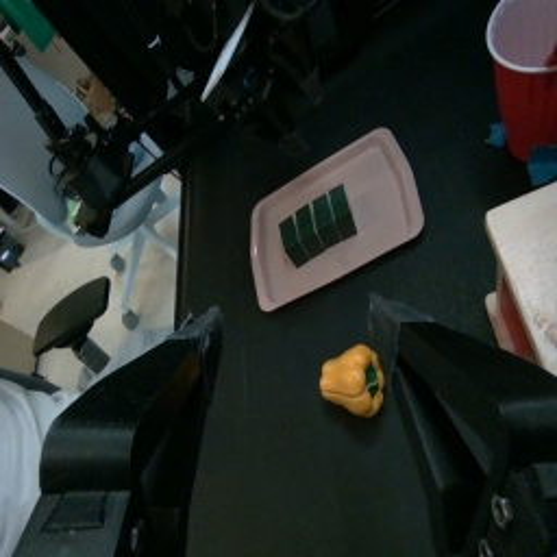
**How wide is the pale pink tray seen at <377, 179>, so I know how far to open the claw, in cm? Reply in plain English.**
The pale pink tray seen at <377, 179> measures 15.2 cm across.

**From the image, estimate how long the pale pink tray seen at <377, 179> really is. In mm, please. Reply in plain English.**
The estimate for the length of the pale pink tray seen at <377, 179> is 229 mm.

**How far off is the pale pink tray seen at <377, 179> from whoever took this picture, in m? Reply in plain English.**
In camera coordinates, the pale pink tray seen at <377, 179> has a depth of 0.451 m.

